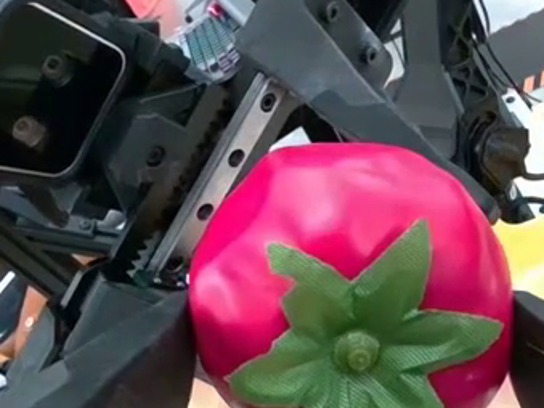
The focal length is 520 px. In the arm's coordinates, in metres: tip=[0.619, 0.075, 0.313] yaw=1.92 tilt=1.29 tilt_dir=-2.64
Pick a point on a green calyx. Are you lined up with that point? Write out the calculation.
Green calyx: pixel (347, 352)
Spot straight below the gripper: (352, 317)
Error right in the image ≈ 0.005 m
Error up in the image ≈ -0.022 m
Image right, in the arm's axes = (cos(yaw), sin(yaw)) = (cos(1.92), sin(1.92)) = (-0.342, 0.940)
Image up, in the arm's axes = (-sin(yaw), cos(yaw)) = (-0.940, -0.342)
Move = error right · image right + error up · image up = 0.005 · (-0.342, 0.940) + (-0.022) · (-0.940, -0.342) = (0.019, 0.012) m
Target = tip + move = (0.619, 0.075) + (0.019, 0.012) = (0.638, 0.087) m
Distance to move = √(0.019² + 0.012²) = 0.022 m
Lined up (within 0.02 m)? 0.022 ≥ 0.02, so no
